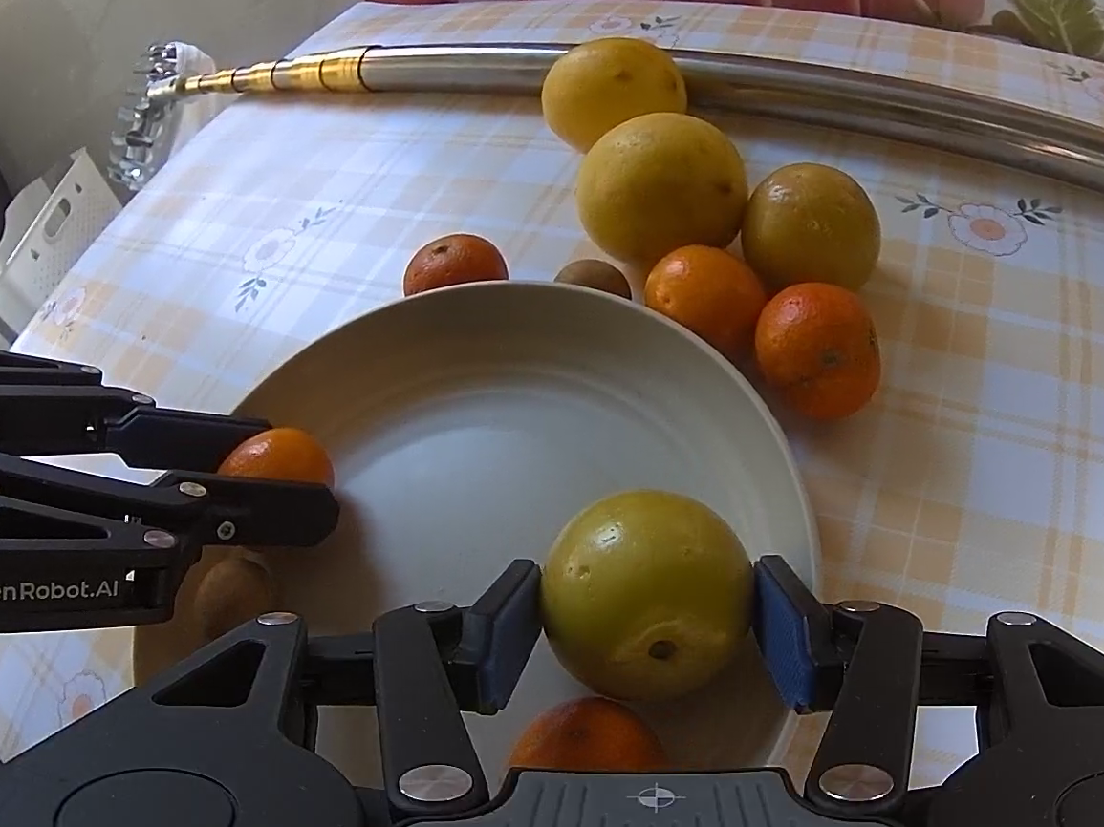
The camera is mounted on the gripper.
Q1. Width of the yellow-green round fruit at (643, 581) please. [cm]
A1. Best guess: 3.9 cm.

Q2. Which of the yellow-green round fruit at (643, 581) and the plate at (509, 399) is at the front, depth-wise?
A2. The yellow-green round fruit is in front.

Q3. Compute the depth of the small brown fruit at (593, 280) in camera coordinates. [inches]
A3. 9.1 in.

